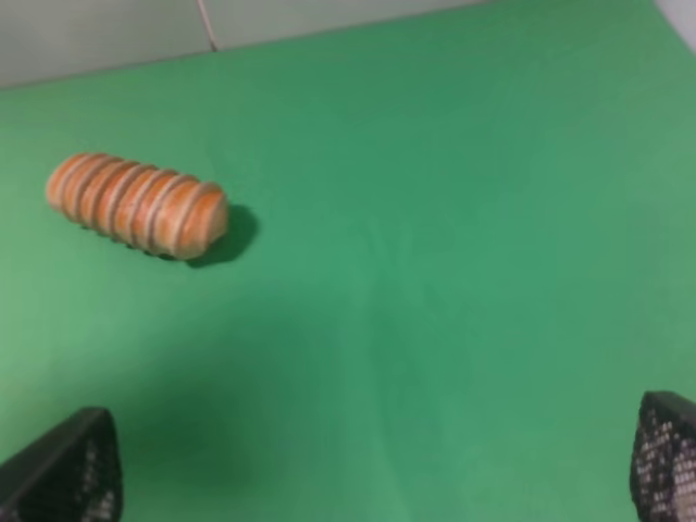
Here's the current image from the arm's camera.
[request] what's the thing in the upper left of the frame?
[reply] It's an orange-brown ridged roll that looks like a pastry.
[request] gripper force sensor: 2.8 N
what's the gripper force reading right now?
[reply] 2.8 N
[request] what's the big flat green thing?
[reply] The work surface
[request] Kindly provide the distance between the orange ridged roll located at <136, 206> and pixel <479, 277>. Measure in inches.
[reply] Roughly 9.3 inches.
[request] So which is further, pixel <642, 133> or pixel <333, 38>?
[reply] The more distant is pixel <333, 38>.
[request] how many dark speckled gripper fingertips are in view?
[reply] Two
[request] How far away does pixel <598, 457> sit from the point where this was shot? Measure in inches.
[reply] I'd say 13.5 inches.
